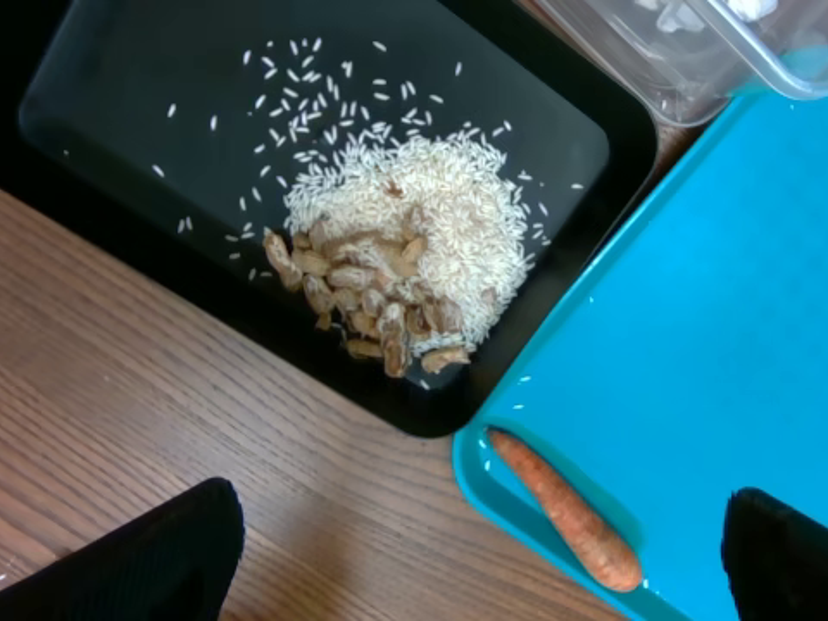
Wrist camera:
Projected onto the approach axis, the distance from the fingertips to the teal tray located at (x=780, y=351) comes to 202 millimetres.
The left/right displacement of the black tray located at (x=62, y=75) relative to the tool tip is 197 millimetres to the left.
Measured along the approach axis, the fingertips are short of the black tray located at (x=62, y=75) by 211 millimetres.
The fingertips would draw level with the carrot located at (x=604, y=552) after a forward move of 146 millimetres.
The vertical component of the black tray located at (x=62, y=75)'s offset from the gripper axis, in the wrist image, is 57 millimetres up.
The alignment correction needed for the carrot in the gripper's own frame is 66 millimetres to the right and 181 millimetres down.
